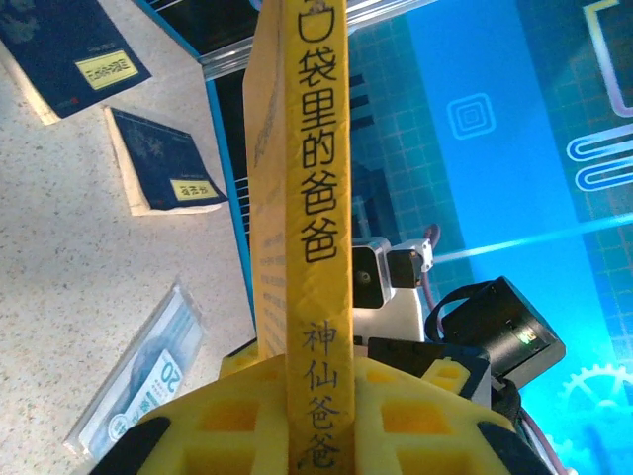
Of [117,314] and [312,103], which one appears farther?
[117,314]

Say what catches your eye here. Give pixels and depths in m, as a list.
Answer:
- yellow book (315,198): 0.064 m

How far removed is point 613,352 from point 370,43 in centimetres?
70.4

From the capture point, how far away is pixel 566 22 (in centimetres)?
66.4

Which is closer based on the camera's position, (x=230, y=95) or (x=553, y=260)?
(x=553, y=260)

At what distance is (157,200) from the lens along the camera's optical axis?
47.5 cm

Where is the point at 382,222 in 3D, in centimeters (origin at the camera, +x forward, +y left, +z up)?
(73.9, -12.6, 2.8)

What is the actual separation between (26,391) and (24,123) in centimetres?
22.8

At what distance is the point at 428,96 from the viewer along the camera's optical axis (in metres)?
0.726

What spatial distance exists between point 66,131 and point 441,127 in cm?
59.7

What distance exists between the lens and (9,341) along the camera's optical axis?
0.931ft

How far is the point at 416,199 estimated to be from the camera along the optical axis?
72.4cm

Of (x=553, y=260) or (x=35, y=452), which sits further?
(x=553, y=260)

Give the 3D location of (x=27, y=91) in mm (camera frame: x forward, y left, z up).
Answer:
(344, 261, 131)

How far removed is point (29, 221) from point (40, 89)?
12.5cm

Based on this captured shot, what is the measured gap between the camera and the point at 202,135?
27.12 inches

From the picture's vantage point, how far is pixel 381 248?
0.236m

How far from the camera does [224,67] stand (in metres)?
0.801
